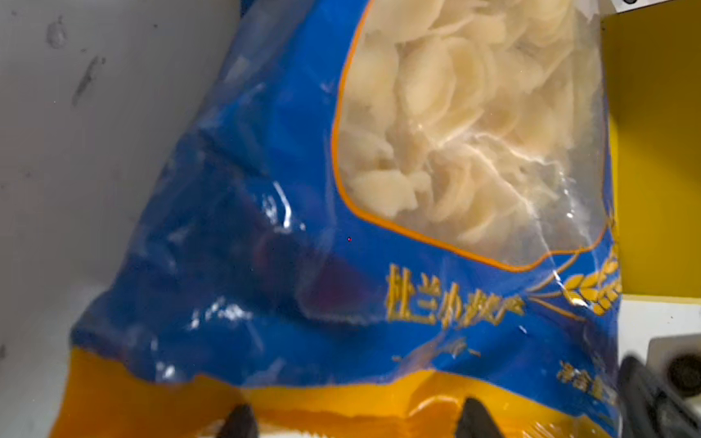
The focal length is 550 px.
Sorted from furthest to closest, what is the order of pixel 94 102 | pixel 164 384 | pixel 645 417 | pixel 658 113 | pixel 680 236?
1. pixel 658 113
2. pixel 680 236
3. pixel 645 417
4. pixel 94 102
5. pixel 164 384

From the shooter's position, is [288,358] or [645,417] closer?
[288,358]

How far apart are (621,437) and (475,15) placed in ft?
0.376

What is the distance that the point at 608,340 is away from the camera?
16.0 cm

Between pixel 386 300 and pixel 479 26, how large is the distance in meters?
0.069

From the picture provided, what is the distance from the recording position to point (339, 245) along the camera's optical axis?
0.338 feet

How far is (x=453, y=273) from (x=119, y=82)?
0.273 feet

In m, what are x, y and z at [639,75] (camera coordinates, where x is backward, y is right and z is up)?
(-0.373, 0.203, 0.095)

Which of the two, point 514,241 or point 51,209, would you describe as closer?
point 51,209

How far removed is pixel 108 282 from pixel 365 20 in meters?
0.076

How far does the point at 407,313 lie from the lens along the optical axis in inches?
4.41

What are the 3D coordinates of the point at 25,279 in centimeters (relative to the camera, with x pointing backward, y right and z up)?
(-10.9, -6.2, -1.0)

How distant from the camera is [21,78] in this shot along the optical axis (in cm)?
10.6

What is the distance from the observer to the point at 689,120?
0.344 metres

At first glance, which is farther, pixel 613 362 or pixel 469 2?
pixel 613 362

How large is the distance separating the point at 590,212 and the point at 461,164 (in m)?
0.053

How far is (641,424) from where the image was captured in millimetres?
162

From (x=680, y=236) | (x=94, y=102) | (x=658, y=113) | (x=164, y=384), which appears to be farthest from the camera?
(x=658, y=113)

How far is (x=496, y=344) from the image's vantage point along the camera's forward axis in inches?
5.26

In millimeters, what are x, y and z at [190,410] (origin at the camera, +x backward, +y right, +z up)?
(-98, -26, -28)

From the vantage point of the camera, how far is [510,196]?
0.137 m

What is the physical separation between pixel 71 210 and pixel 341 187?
56mm

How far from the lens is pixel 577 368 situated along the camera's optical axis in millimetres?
148
